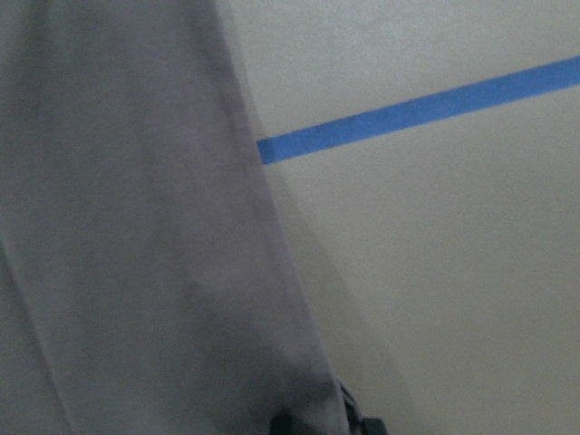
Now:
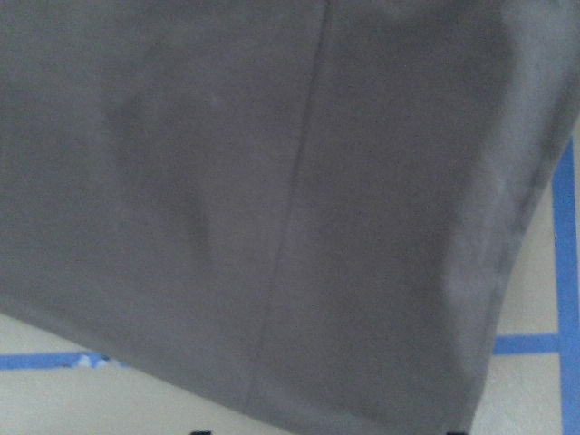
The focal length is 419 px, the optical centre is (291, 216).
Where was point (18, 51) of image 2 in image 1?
out of view
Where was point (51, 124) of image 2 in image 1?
out of view
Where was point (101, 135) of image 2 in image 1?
out of view
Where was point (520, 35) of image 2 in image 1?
out of view
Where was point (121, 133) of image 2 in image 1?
out of view
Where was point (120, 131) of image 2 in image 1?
out of view
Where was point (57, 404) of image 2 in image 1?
out of view
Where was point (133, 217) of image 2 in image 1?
out of view
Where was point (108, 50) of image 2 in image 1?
out of view
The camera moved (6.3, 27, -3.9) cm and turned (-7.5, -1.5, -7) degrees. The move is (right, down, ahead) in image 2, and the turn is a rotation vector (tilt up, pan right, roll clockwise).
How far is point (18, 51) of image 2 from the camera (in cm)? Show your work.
In image 1: out of view, so can't triangulate
Depth ≈ 23.0 cm
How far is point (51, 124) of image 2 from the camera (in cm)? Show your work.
In image 1: out of view, so can't triangulate
Depth ≈ 23.2 cm
